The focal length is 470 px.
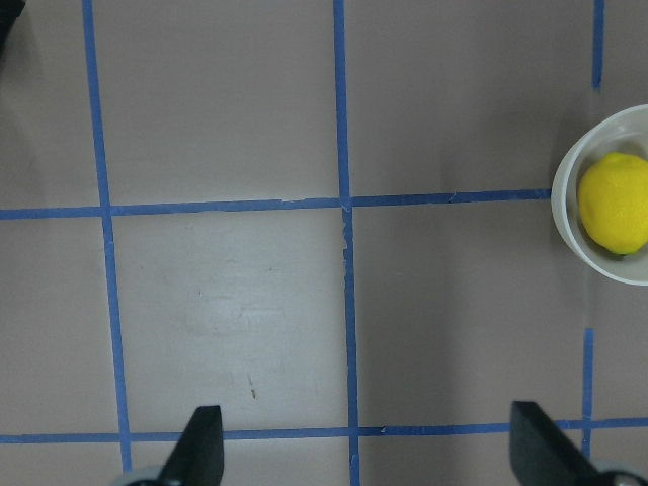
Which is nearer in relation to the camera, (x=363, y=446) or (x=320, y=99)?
(x=320, y=99)

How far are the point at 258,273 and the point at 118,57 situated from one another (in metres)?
0.25

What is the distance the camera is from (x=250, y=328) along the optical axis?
48.0 centimetres

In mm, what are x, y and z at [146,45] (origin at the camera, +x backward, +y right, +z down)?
(-449, -173, -192)

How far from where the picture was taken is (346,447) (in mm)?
492

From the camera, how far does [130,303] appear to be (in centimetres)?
47.9

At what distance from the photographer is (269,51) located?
448 millimetres

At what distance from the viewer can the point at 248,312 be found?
478 millimetres

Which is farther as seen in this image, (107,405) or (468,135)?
(107,405)

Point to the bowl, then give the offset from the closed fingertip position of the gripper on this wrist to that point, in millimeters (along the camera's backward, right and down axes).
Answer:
(565, 219), offset (-233, 187, -79)

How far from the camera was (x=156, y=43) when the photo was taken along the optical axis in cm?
44.9

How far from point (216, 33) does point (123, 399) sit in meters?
0.38

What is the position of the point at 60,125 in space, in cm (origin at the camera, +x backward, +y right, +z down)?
(-46.0, -26.1, -11.8)

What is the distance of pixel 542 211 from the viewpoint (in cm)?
46.1

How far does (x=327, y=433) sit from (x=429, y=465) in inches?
4.43

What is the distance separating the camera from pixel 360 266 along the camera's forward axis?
47.0cm

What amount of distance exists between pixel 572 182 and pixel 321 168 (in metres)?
0.24

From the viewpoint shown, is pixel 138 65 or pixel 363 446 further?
pixel 363 446
